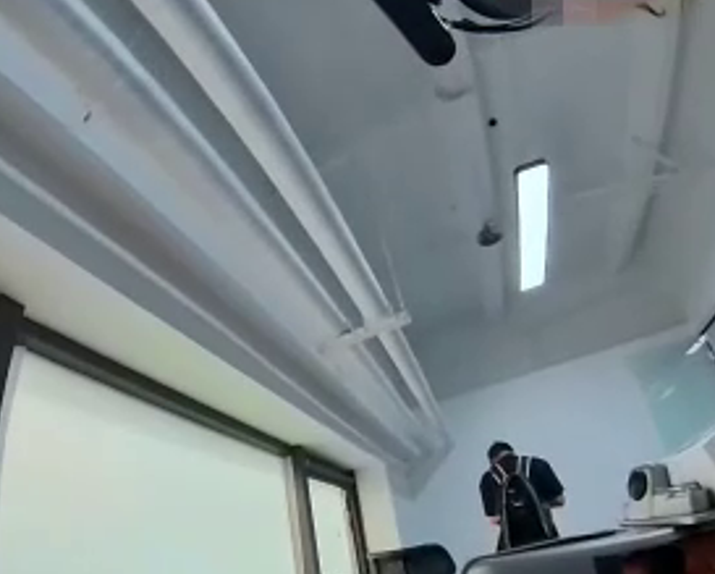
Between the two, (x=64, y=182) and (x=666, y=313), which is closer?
(x=64, y=182)

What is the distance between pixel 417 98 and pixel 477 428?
2893mm

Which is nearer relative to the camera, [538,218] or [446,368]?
[538,218]

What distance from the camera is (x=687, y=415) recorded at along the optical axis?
3.03 m

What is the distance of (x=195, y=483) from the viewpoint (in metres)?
1.31

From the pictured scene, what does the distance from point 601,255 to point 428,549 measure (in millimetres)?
3930

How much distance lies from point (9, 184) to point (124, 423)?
2.685ft

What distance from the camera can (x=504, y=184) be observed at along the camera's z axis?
3.11 m

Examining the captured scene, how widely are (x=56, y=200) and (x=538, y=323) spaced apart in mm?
4250

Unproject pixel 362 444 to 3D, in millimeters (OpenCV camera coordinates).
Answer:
(47, 1039, 2491)

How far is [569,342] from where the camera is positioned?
152.93 inches

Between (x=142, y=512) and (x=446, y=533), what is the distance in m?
3.02

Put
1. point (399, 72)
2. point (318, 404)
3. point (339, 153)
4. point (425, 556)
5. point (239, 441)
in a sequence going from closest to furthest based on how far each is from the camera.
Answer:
point (425, 556), point (239, 441), point (318, 404), point (399, 72), point (339, 153)

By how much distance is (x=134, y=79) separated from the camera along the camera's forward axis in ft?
2.59

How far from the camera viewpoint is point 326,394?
215.6 centimetres

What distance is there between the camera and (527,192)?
242.5 centimetres

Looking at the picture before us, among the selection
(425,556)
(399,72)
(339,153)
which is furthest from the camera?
(339,153)

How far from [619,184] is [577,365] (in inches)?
68.17

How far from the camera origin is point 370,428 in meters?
2.72

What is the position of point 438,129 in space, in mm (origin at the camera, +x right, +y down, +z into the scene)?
(517, -1020, 2603)

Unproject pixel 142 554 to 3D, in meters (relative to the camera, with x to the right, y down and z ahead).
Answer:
(-0.674, 0.793, 0.918)

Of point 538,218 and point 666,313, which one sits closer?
point 538,218

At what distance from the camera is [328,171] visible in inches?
105.33
